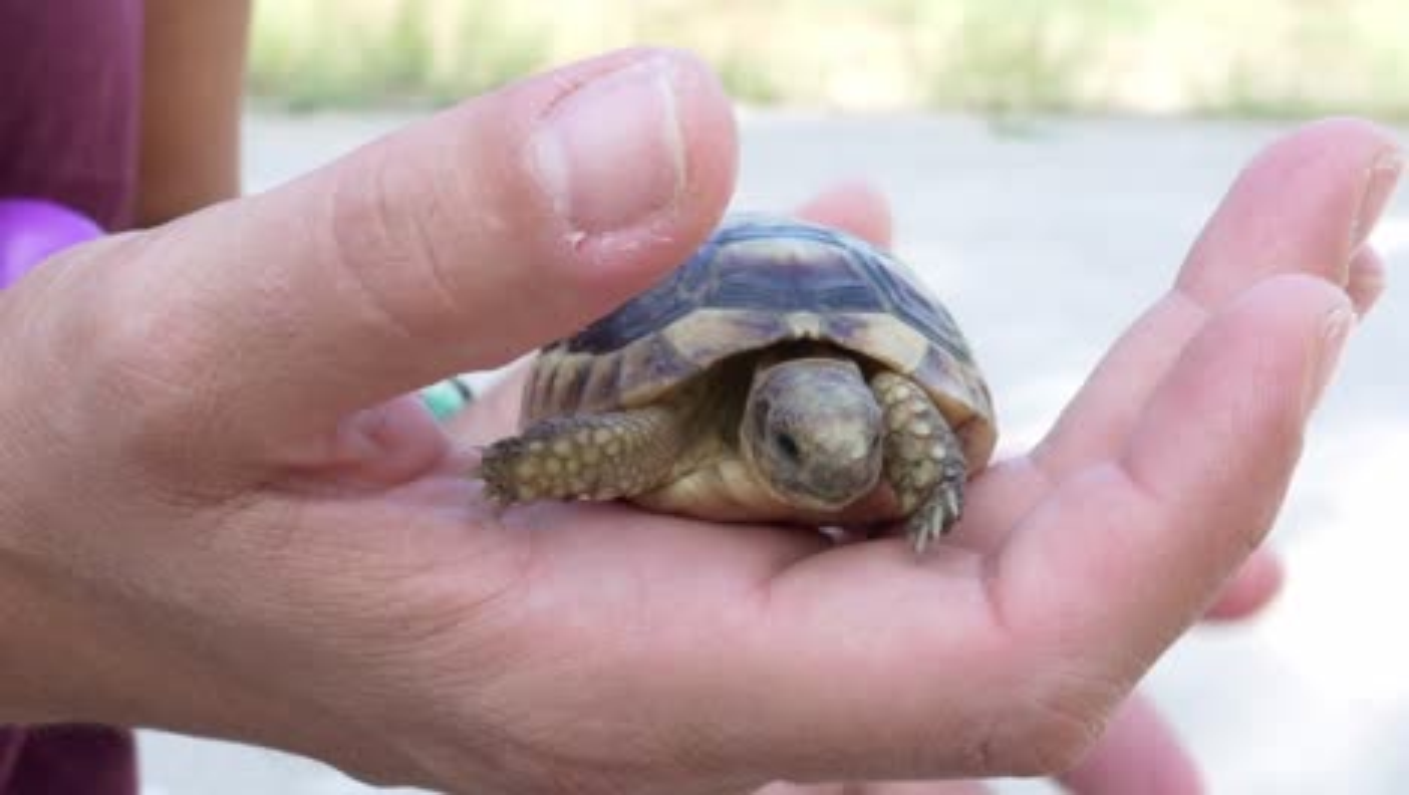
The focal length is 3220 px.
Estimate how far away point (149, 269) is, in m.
0.257
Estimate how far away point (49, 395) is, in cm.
26.8
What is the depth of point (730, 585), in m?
0.263
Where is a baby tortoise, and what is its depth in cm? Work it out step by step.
Position in the image: (763, 395)
Endpoints: (486, 450), (979, 377)
Size in the image = sqrt((979 - 486)^2 + (450 - 377)^2) = 498 px
True size: about 4.7 cm
Depth = focal length * true size / size in the image = 3220 * 4.7 / 498 = 30.4 cm
